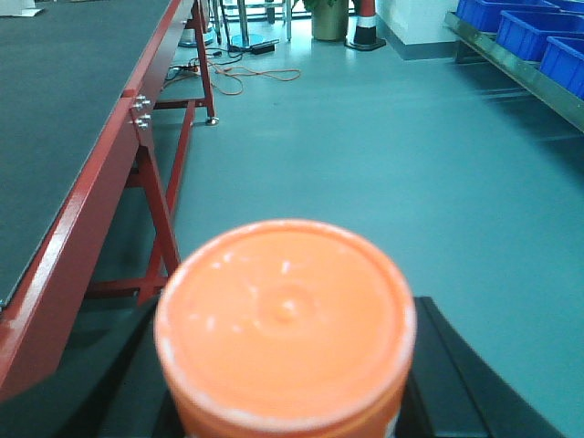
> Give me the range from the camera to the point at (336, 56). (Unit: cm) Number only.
297.4
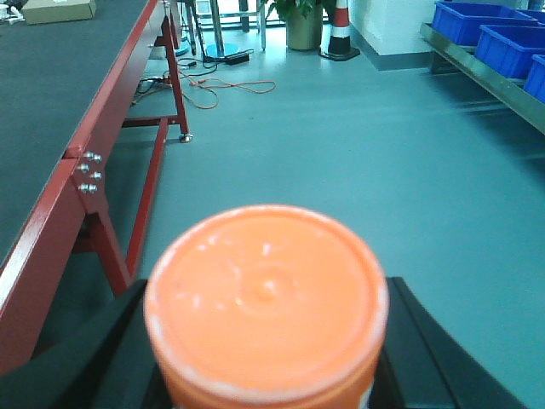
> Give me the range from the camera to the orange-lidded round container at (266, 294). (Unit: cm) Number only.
8.7
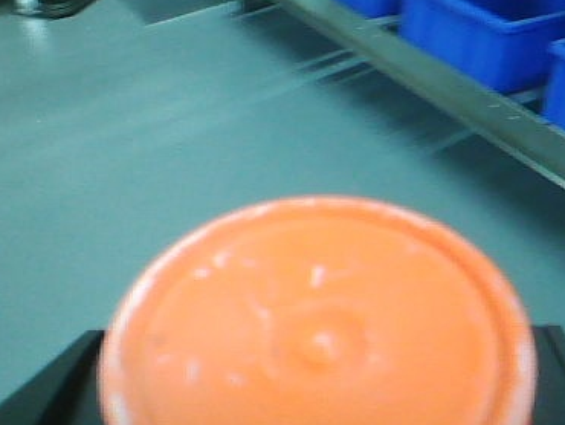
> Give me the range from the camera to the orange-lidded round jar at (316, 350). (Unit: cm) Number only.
9.2
